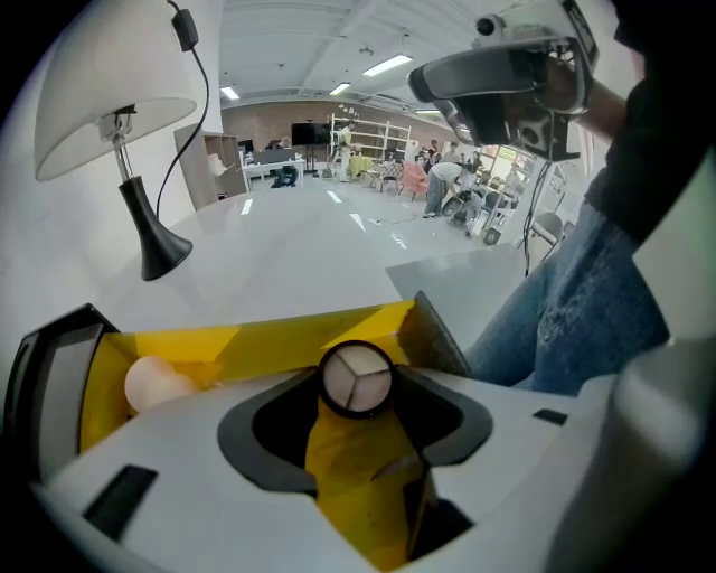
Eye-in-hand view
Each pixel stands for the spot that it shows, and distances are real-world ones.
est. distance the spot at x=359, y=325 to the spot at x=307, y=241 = 0.168 m
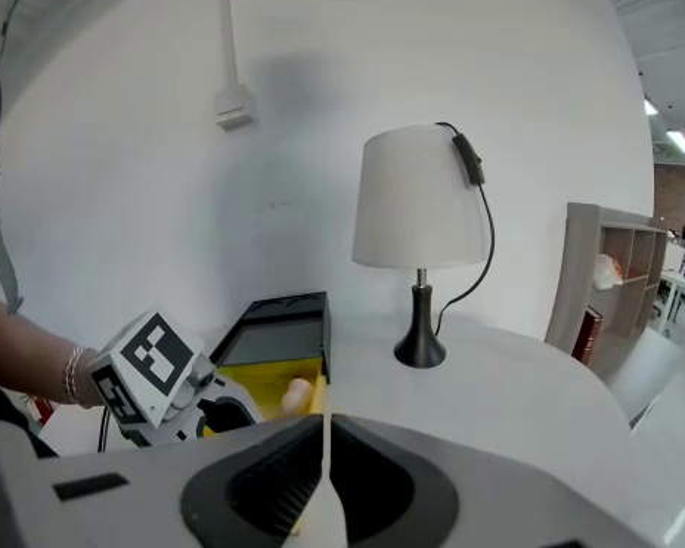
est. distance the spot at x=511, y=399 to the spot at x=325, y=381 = 0.299 m
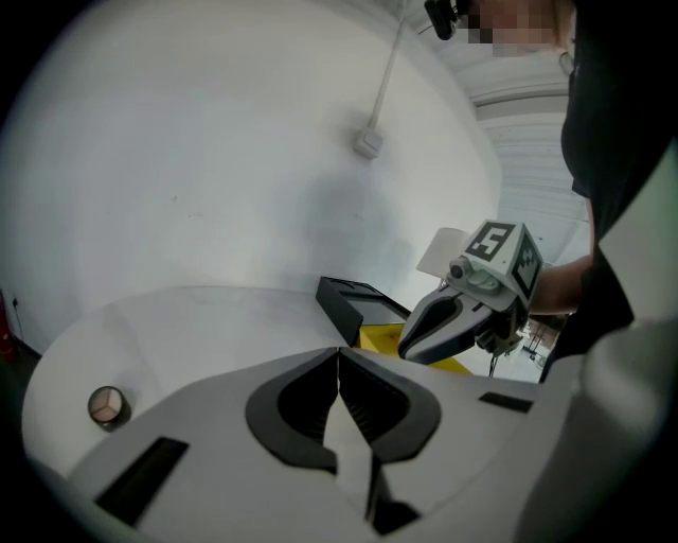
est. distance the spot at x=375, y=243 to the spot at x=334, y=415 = 0.586 m
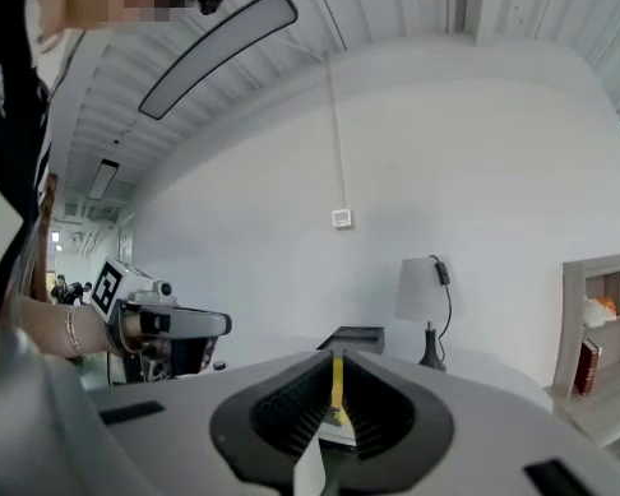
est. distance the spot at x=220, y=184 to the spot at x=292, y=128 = 0.684 m
